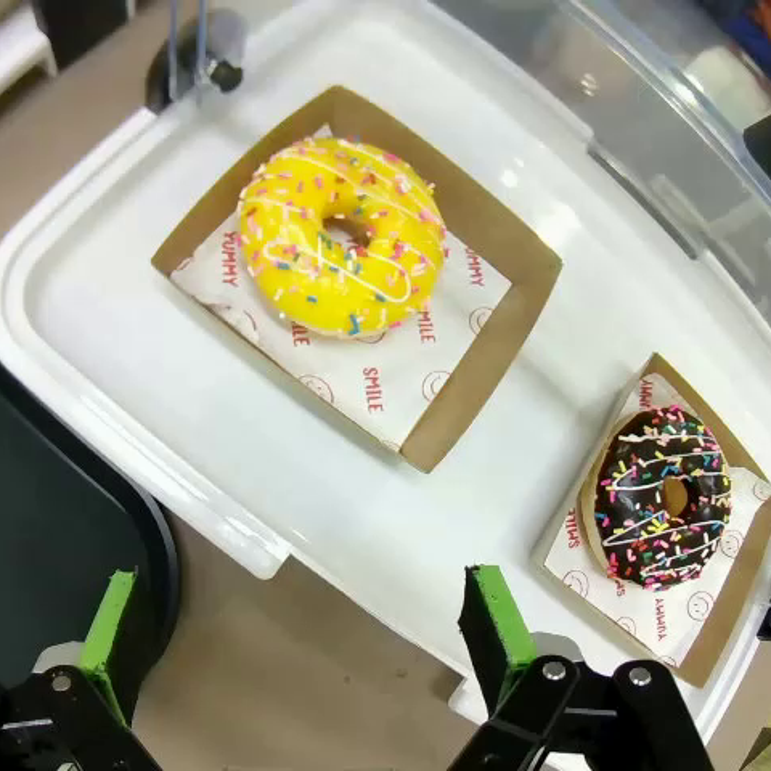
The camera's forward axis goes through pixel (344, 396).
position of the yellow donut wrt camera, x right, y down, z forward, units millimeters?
(-1, -43, 231)
